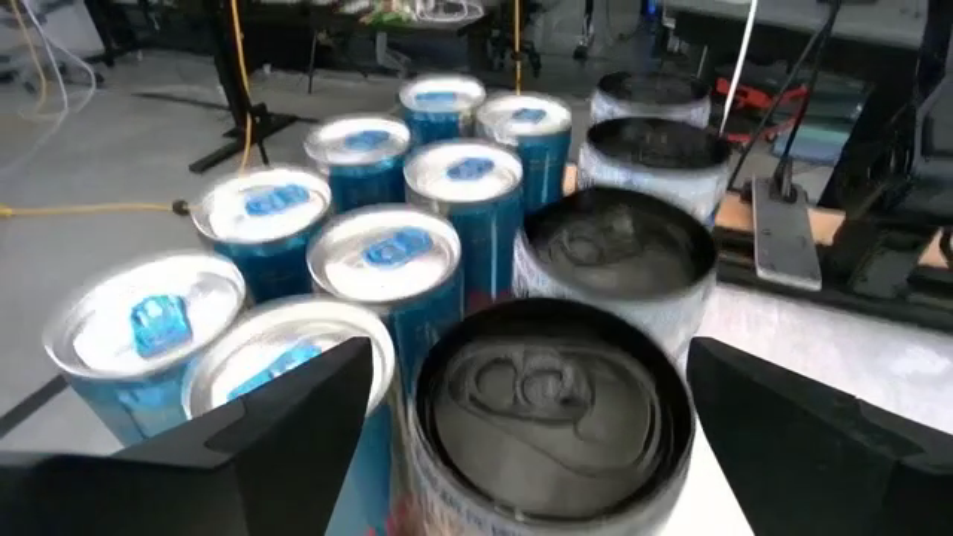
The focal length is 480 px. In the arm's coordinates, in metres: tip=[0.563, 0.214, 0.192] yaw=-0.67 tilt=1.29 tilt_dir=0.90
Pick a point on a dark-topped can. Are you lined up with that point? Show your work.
Dark-topped can: at (544, 390)
Where the gripper would land if lowered vertically: (525, 356)
Gap right in the picture ≈ 0.003 m
Gap up in the picture ≈ -0.015 m
Picture right, in the arm's axes = (cos(yaw), sin(yaw)) = (cos(-0.67), sin(-0.67)) = (0.784, -0.621)
Picture up, in the arm's axes = (-sin(yaw), cos(yaw)) = (0.621, 0.784)
Move = gap right × picture right + gap up × picture up = 0.003 × (0.784, -0.621) + (-0.015) × (0.621, 0.784) = (-0.007, -0.014) m
Target = tip + move = (0.563, 0.214) + (-0.007, -0.014) = (0.556, 0.200) m
Distance to move = √((-0.007)² + (-0.014)²) = 0.016 m
Lined up (within 0.02 m)? 0.016 < 0.02, so yes
